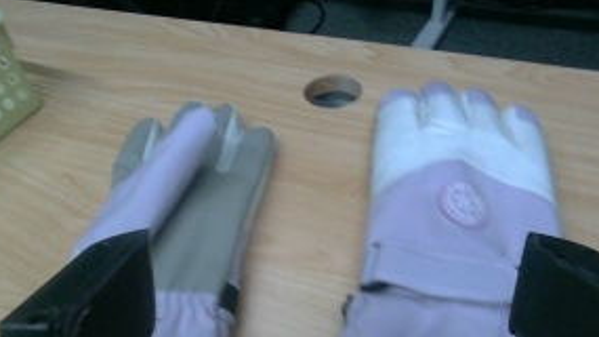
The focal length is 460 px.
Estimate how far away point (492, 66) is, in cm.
38.5
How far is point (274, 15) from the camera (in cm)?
175.8
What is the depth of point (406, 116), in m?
0.303
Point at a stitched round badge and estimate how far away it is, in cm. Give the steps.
Position in the image: (463, 203)
Endpoints: (440, 204), (484, 204)
Apparent size = 484 - 440 = 44 px
Physical size ≈ 2.5 cm
Distance = focal length * physical size / apparent size = 460 * 2.5 / 44 = 26.1 cm
